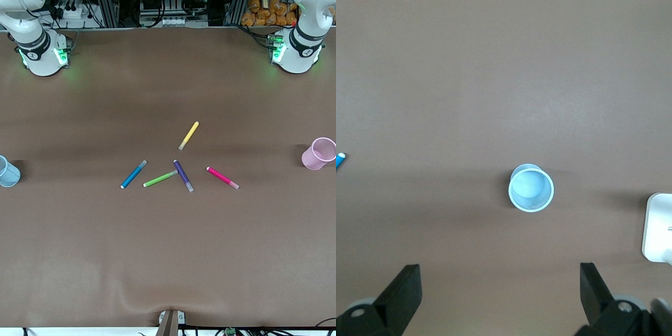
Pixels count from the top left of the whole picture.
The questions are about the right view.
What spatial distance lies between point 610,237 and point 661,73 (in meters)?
0.399

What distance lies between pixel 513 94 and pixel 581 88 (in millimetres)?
154

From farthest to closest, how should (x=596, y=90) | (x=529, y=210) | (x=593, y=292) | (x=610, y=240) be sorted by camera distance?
(x=610, y=240)
(x=596, y=90)
(x=529, y=210)
(x=593, y=292)

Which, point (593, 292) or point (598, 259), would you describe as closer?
point (593, 292)

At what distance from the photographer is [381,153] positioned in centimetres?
63.5

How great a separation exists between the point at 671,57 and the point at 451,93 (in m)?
0.503

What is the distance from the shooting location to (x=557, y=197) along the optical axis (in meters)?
0.635

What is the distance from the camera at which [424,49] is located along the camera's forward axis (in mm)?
605

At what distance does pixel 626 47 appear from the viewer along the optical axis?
1.934ft

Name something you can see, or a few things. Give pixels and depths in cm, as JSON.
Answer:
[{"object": "white stand", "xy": [670, 226], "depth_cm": 61.8}, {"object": "pale blue cup", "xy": [510, 189], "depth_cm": 54.1}]

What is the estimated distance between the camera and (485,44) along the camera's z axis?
0.599 metres

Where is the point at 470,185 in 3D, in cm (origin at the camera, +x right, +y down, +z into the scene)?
(-7.7, 4.2, 63.8)

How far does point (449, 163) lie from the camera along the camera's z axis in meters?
0.633

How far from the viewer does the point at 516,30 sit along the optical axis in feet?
1.947

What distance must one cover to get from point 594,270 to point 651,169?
0.578 m

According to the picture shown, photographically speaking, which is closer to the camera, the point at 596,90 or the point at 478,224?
the point at 596,90

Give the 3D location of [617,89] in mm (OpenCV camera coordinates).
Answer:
(259, -179, 601)

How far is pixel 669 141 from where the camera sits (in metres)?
0.611
